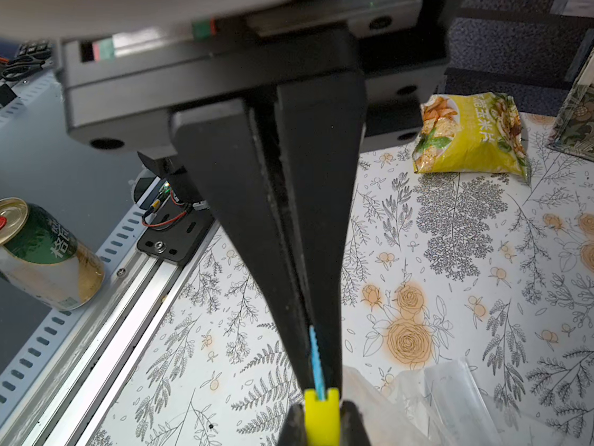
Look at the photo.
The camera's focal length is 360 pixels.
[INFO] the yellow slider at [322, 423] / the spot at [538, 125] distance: 53 cm
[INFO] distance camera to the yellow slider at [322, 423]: 8 cm
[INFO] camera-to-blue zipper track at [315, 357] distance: 9 cm
